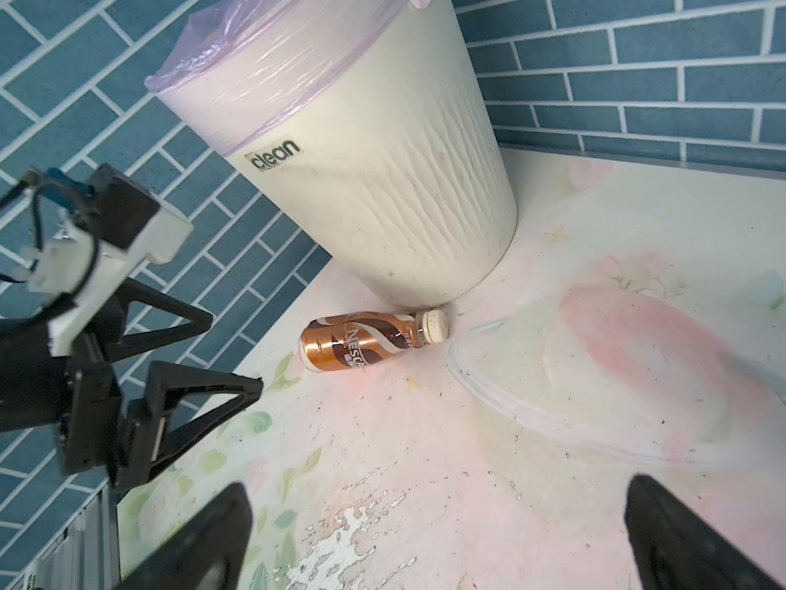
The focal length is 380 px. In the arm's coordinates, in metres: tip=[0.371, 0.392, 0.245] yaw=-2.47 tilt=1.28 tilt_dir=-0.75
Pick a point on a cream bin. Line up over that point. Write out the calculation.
Cream bin: at (398, 173)
Going straight down, the gripper lands: below the picture
Error right in the picture ≈ -0.053 m
Error up in the picture ≈ 0.257 m
Picture right, in the arm's axes = (cos(yaw), sin(yaw)) = (cos(-2.47), sin(-2.47)) = (-0.783, -0.622)
Picture up, in the arm's axes = (-sin(yaw), cos(yaw)) = (0.622, -0.783)
Move = error right · picture right + error up · picture up = -0.053 · (-0.783, -0.622) + 0.257 · (0.622, -0.783) = (0.201, -0.168) m
New position = tip + move = (0.371, 0.392) + (0.201, -0.168) = (0.572, 0.224) m
Distance to move = √(0.201² + (-0.168)²) = 0.262 m
Lined up before the move (within 0.02 m)? 0.262 ≥ 0.02, so no
